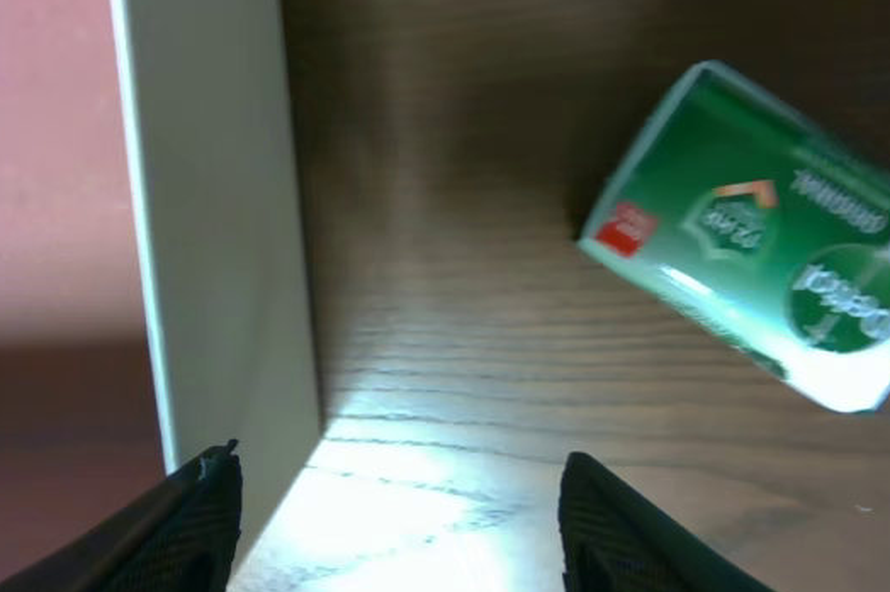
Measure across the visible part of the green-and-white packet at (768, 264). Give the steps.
True span ≈ 5.4 cm
Endpoints: (722, 338), (843, 147)
Span in pixels = √((843 − 722)² + (338 − 147)²) = 226 px
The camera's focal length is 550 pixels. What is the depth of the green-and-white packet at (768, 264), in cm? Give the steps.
Depth = focal length × true span ÷ span in pixels = 550 × 5.4 ÷ 226 = 13.1 cm
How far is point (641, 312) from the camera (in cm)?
17.0
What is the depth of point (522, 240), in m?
0.172
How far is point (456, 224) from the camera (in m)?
0.173
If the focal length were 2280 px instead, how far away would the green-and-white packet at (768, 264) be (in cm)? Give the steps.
Depth = focal length × true span ÷ span in pixels = 2280 × 5.4 ÷ 226 = 54.5 cm
